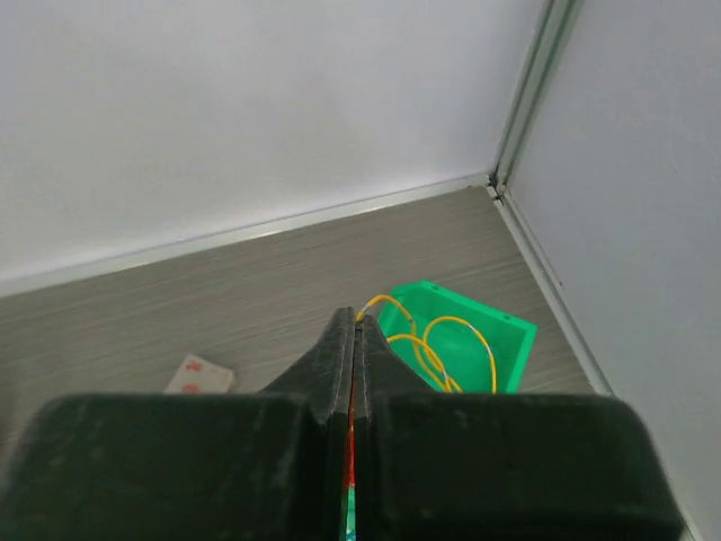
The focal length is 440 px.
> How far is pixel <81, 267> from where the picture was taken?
About 66.0 centimetres
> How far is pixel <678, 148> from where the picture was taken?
About 40.5 centimetres
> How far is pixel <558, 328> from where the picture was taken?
About 58.6 centimetres
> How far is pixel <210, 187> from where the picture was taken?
About 61.4 centimetres
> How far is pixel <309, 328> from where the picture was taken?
About 59.6 centimetres
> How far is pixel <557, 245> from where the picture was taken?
About 64.3 centimetres
